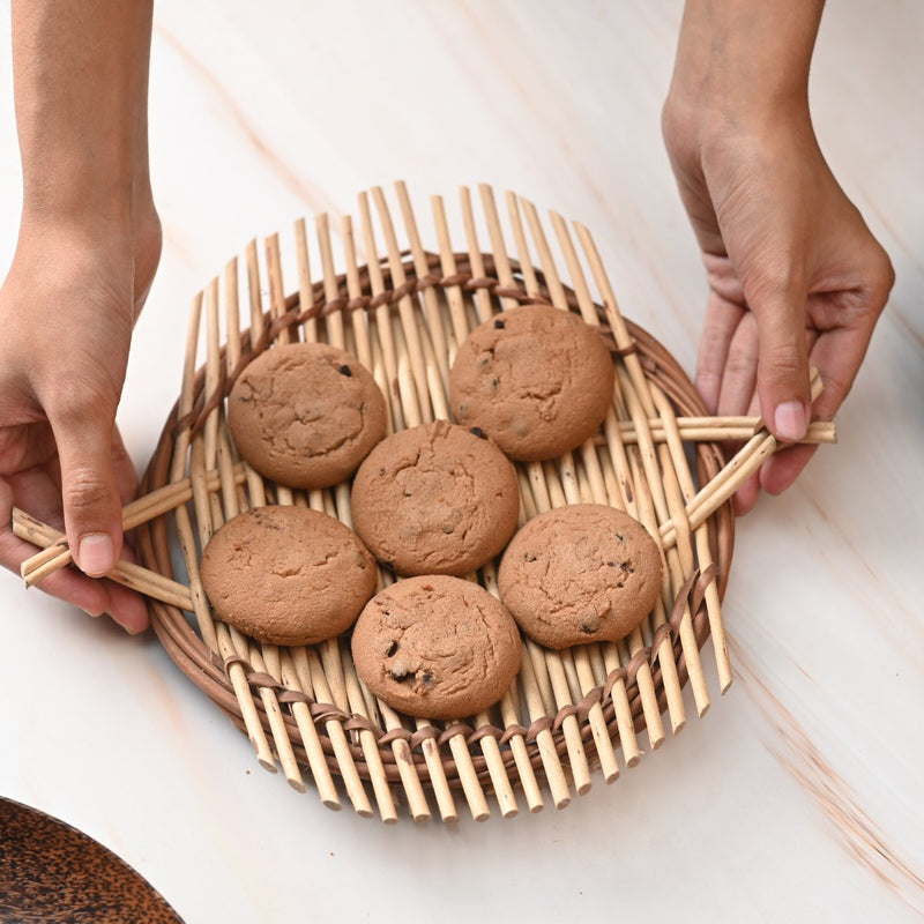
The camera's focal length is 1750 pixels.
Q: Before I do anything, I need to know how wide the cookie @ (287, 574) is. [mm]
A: approximately 58 mm
